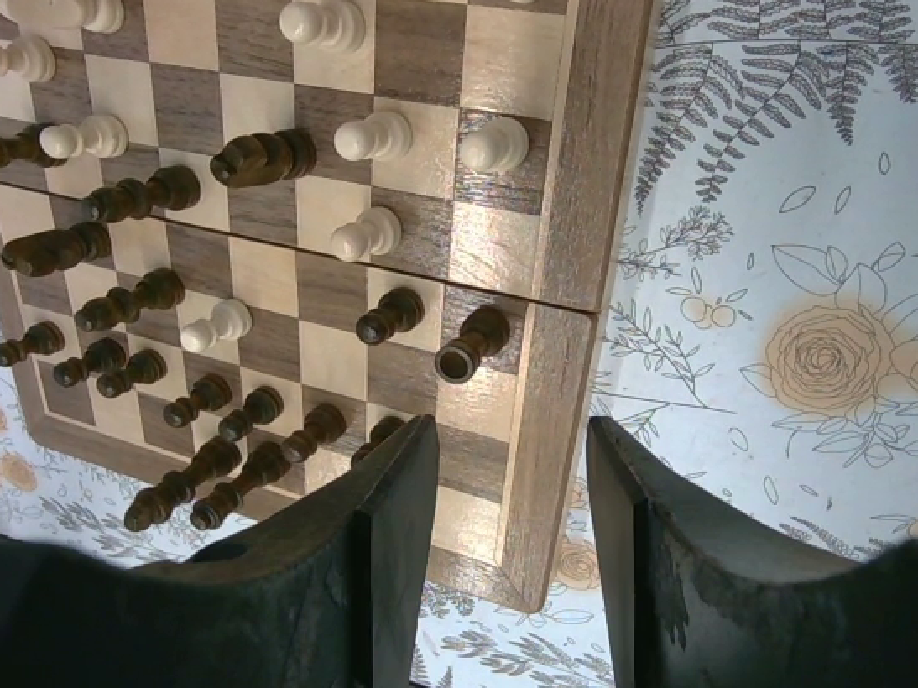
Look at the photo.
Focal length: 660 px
Input: In a straight line, how far is the pale chessmen at (x=230, y=317) from the fingertips (centimetres)? Format: JSON
Output: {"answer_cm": 16.1}
Input: Do we move right or left to line up with the board at (x=197, y=72)? Format: JSON
Output: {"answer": "left"}
Input: Project the fingertip-to-board at (x=197, y=72) vector onto the approach axis: how long is it (centimetres)? Format: JSON
Output: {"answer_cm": 14.5}
